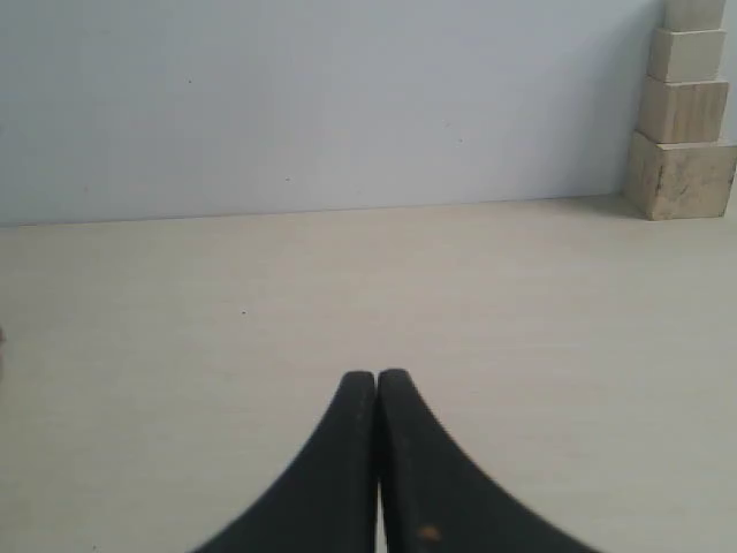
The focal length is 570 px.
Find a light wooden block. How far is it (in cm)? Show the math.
Pixel: (676, 181)
Endpoints: (675, 217), (684, 144)
Apparent size = sqrt((684 - 675)^2 + (217 - 144)^2) = 74 px
True size: about 8.2 cm
Distance = focal length * true size / apparent size = 570 * 8.2 / 74 = 63.2 cm
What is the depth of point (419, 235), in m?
0.624
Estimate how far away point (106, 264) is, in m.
0.600
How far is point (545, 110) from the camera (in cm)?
63.5
